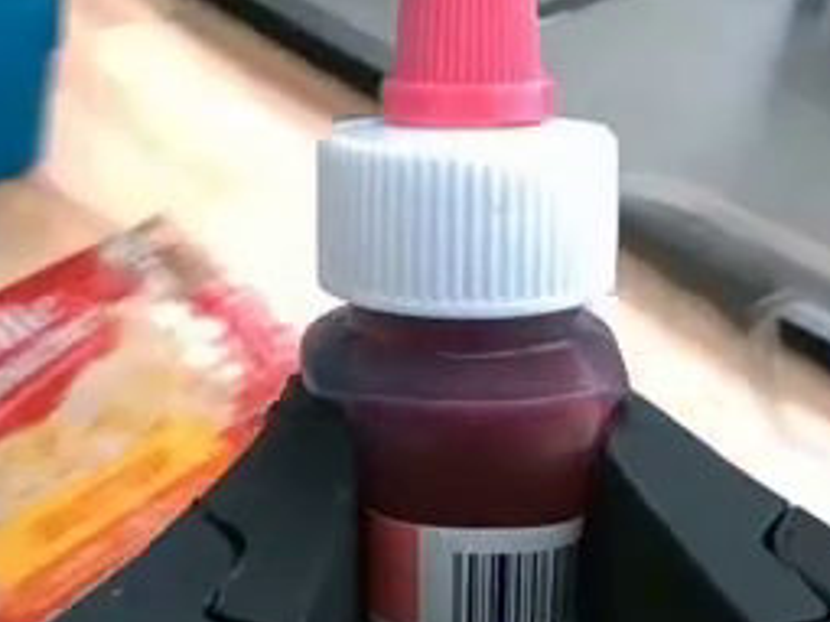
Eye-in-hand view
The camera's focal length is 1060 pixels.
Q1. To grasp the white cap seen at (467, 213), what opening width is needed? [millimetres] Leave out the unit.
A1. 15

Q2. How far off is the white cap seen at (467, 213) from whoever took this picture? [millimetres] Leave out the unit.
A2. 84

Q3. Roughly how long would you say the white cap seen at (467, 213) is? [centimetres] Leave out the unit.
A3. 2.5

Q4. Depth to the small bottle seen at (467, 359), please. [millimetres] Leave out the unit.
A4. 87

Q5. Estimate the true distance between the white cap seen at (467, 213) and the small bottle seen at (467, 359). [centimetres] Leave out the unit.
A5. 1.2

